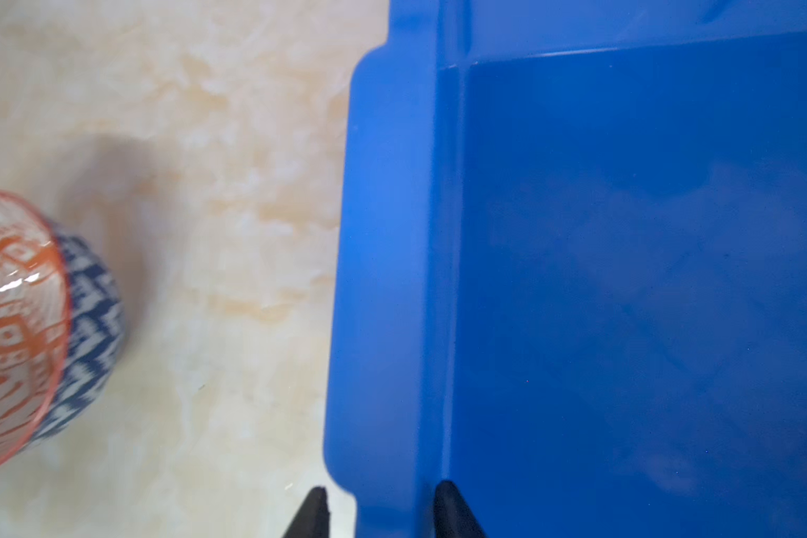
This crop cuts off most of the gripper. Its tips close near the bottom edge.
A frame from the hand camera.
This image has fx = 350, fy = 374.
The blue plastic bin at (653, 274) is positioned to the gripper's right.
For pointing at the blue plastic bin at (653, 274), the required shift in the wrist image is up.
Projected onto the approach axis, the distance from the fingertips to the blue plastic bin at (653, 274) comes to 6.5 centimeters.
